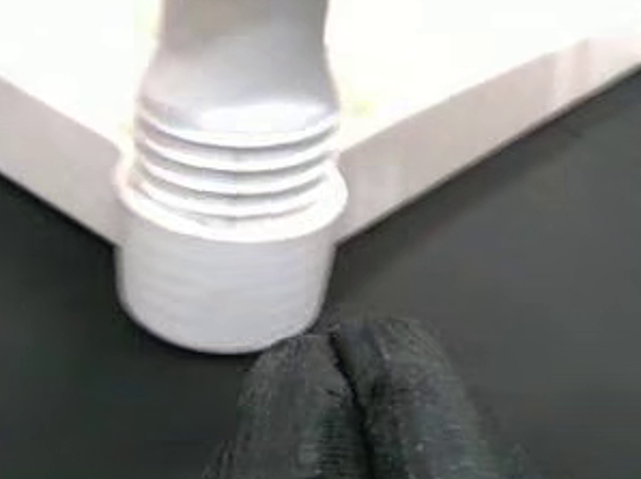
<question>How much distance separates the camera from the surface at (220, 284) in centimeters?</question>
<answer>About 22.0 cm</answer>
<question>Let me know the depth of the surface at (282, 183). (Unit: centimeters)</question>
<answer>About 20.9 cm</answer>
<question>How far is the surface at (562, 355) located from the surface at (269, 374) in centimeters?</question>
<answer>About 19.7 cm</answer>
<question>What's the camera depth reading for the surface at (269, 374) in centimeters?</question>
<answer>About 8.2 cm</answer>
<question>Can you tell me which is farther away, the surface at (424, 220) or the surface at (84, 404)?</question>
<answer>The surface at (424, 220)</answer>
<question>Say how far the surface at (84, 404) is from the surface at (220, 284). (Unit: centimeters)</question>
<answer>About 4.7 cm</answer>
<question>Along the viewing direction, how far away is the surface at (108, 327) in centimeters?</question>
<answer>About 24.6 cm</answer>
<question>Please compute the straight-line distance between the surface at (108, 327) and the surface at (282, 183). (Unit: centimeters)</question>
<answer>About 7.4 cm</answer>
